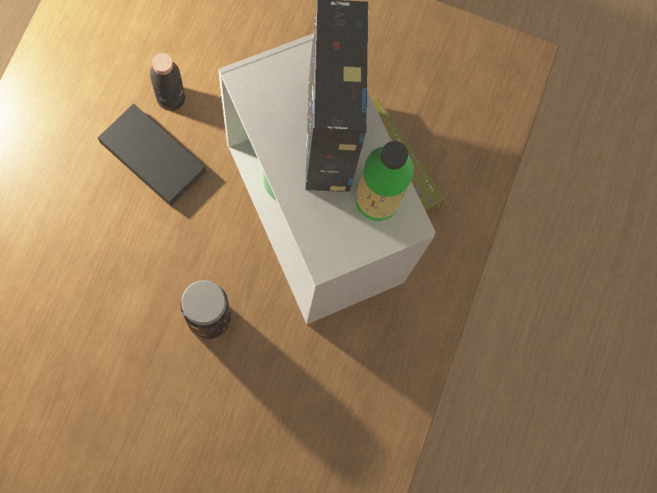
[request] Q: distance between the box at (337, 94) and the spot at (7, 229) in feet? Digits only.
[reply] 2.3
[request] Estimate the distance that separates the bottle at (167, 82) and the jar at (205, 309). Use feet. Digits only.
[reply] 1.2
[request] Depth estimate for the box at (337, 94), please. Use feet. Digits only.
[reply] 3.4
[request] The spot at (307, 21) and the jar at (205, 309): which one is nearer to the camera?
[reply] jar at (205, 309)
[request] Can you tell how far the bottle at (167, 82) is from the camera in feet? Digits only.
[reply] 4.7
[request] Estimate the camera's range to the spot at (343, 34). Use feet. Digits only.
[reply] 3.4
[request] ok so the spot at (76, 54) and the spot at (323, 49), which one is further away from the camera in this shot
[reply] spot at (76, 54)
